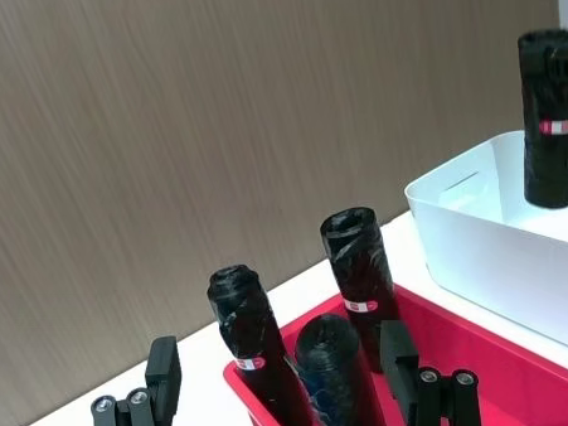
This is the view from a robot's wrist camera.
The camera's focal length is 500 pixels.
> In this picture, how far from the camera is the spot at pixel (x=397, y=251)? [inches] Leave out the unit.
25.8
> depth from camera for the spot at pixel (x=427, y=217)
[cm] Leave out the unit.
50.8
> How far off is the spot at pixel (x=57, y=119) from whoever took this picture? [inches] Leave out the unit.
19.0
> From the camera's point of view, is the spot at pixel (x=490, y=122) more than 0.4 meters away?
Yes.
